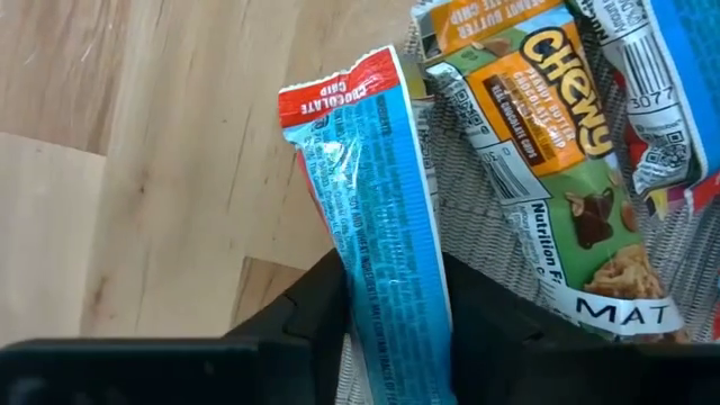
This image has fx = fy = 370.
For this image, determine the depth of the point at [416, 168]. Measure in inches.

3.0

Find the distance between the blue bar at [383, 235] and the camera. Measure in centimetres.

7.9

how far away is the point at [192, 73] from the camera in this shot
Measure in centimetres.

9.8

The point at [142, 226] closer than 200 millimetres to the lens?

yes

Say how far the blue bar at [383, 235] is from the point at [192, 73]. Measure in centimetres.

6.9

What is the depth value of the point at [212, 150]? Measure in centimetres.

10.2

